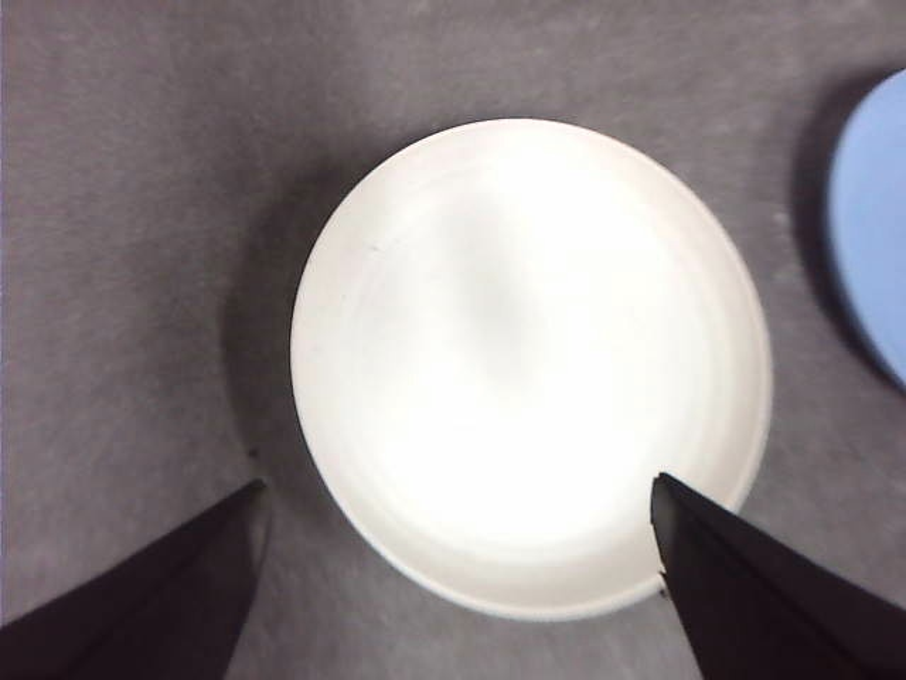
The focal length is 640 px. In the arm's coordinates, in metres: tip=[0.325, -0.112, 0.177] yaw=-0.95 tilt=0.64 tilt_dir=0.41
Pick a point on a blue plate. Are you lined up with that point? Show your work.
Blue plate: at (875, 227)
Spot straight below the gripper: (411, 505)
Error right in the picture ≈ 0.232 m
Error up in the picture ≈ 0.137 m
Picture right, in the arm's axes = (cos(yaw), sin(yaw)) = (cos(-0.95), sin(-0.95)) = (0.582, -0.813)
Picture up, in the arm's axes = (-sin(yaw), cos(yaw)) = (0.813, 0.582)
Move = error right × picture right + error up × picture up = 0.232 × (0.582, -0.813) + 0.137 × (0.813, 0.582) = (0.246, -0.109) m
Goal = tip + move = (0.325, -0.112) + (0.246, -0.109) = (0.571, -0.221) m
Distance to move = √(0.246² + (-0.109)²) = 0.269 m
Lined up (within 0.02 m)? 0.269 ≥ 0.02, so no
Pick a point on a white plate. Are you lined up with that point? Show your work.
White plate: at (531, 361)
Spot straight below the gripper: (411, 505)
Error right in the picture ≈ 0.053 m
Error up in the picture ≈ 0.063 m
Picture right, in the arm's axes = (cos(yaw), sin(yaw)) = (cos(-0.95), sin(-0.95)) = (0.582, -0.813)
Picture up, in the arm's axes = (-sin(yaw), cos(yaw)) = (0.813, 0.582)
Move = error right × picture right + error up × picture up = 0.053 × (0.582, -0.813) + 0.063 × (0.813, 0.582) = (0.082, -0.006) m
Goal = tip + move = (0.325, -0.112) + (0.082, -0.006) = (0.407, -0.118) m
Distance to move = √(0.082² + (-0.006)²) = 0.082 m
Lined up (within 0.02 m)? 0.082 ≥ 0.02, so no
